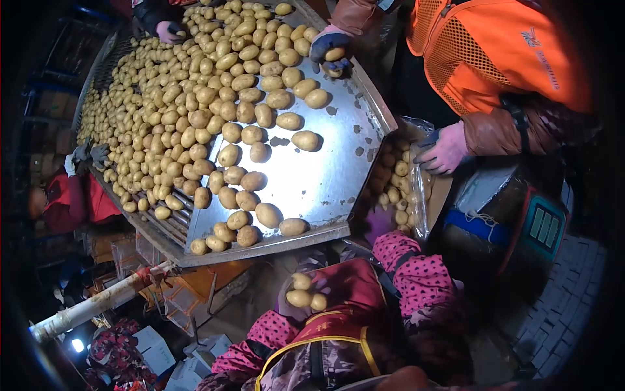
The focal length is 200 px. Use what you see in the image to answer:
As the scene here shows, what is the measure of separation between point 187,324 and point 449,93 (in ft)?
4.938

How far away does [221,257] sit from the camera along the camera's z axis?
51.2 centimetres

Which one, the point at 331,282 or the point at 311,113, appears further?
the point at 331,282

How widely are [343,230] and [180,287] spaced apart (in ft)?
3.254

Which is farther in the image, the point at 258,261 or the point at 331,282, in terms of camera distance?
the point at 258,261

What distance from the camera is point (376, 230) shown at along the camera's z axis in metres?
0.580

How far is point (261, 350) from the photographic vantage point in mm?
356

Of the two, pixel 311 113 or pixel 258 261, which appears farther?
pixel 258 261

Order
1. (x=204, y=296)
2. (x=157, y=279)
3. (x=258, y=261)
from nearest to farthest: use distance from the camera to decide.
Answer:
(x=157, y=279) < (x=204, y=296) < (x=258, y=261)

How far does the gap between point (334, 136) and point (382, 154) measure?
250 mm

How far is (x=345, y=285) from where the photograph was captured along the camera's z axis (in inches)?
24.19

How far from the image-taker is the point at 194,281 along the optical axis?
811mm

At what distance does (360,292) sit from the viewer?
586 millimetres

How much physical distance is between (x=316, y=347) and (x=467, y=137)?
1.591 feet

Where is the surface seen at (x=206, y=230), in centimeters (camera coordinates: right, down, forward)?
(-31.3, 10.1, 56.3)

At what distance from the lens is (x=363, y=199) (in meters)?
0.652

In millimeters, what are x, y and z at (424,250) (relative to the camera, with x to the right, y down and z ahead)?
(597, 265, 874)

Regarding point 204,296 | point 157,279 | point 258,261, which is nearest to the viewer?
point 157,279

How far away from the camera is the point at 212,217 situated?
0.555 meters

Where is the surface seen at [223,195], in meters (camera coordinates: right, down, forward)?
(-0.221, -0.007, 0.498)

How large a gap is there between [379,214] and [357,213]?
0.077m

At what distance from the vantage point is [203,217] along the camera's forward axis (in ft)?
1.837

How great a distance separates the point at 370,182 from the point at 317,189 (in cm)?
22.7
